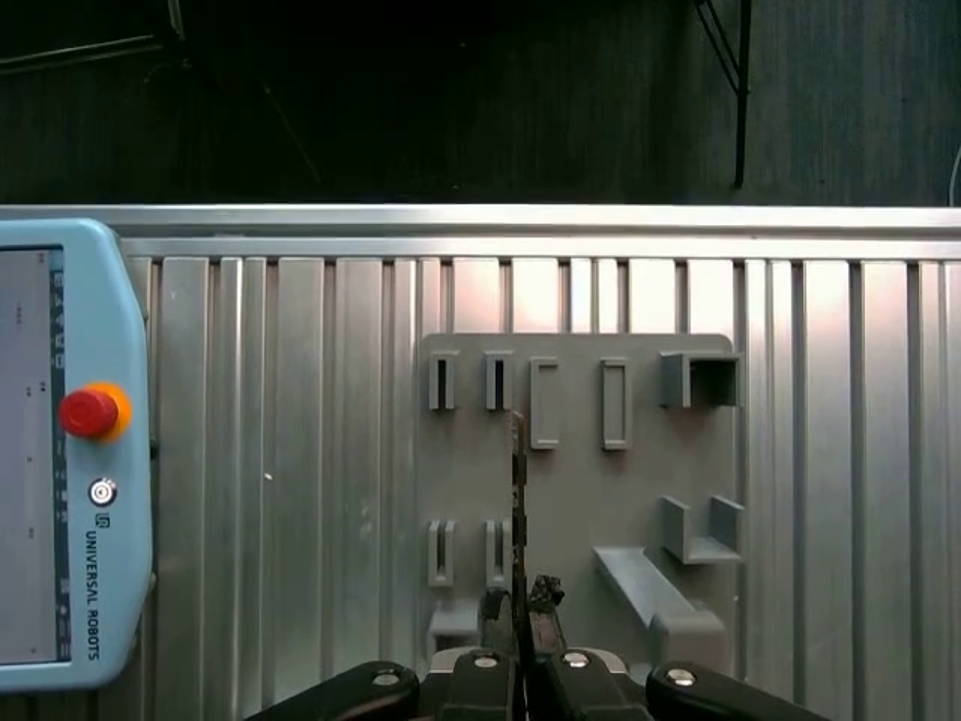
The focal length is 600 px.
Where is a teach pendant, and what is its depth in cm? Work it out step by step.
Position in the image: (128, 332)
Edge pixels: (76, 220), (76, 688)
Size in pixels = 688 - 220 = 468 px
Physical size ~ 28.9 cm
Distance = focal length * physical size / size in pixels = 600 * 28.9 / 468 = 37.1 cm
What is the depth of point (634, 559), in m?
0.37
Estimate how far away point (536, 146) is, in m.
1.23
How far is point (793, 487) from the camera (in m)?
0.40
